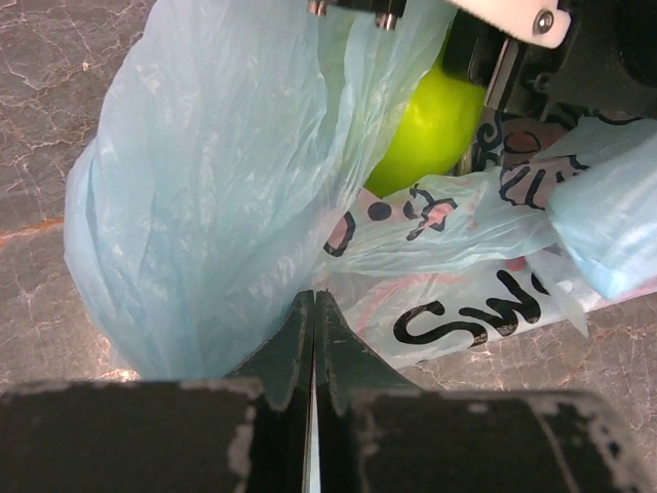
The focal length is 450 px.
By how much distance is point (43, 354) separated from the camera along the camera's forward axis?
175 mm

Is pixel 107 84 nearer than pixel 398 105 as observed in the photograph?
No

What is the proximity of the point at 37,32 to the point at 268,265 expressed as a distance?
0.474 ft

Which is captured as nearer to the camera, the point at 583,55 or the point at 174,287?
the point at 583,55

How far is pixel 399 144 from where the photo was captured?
168 mm

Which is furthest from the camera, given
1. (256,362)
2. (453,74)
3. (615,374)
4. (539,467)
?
(615,374)

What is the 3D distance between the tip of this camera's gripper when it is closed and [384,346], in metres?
0.03

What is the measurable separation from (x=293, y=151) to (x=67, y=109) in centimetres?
10.3

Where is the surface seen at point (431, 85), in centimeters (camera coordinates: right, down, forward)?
(3.6, -5.7, 15.8)

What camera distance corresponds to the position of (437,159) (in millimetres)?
172

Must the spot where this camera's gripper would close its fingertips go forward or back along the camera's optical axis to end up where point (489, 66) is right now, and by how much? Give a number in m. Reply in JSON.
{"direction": "back", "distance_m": 0.018}

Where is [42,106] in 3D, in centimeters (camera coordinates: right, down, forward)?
(-11.9, -5.8, 18.2)

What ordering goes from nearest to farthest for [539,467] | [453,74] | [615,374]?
[539,467] → [453,74] → [615,374]

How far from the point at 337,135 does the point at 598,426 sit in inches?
5.42

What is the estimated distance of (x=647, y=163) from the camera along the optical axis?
0.14m

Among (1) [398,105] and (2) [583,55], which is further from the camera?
(1) [398,105]

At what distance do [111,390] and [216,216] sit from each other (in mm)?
127

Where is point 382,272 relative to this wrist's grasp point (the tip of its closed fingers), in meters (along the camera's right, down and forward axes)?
(0.025, -0.009, 0.019)

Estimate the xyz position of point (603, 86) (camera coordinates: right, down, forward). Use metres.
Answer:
(0.077, -0.045, 0.124)

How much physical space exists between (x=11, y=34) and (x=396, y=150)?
0.17 m

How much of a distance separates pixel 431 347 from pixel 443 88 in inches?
3.70

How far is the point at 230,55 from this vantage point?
16.3 centimetres

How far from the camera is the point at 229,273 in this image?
0.498ft

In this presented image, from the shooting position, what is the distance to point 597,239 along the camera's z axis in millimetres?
143

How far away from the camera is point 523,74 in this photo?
0.397 ft

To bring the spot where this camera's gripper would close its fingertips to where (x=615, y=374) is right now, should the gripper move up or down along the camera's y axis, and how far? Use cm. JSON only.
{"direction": "down", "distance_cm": 5.3}

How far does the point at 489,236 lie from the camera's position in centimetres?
17.1
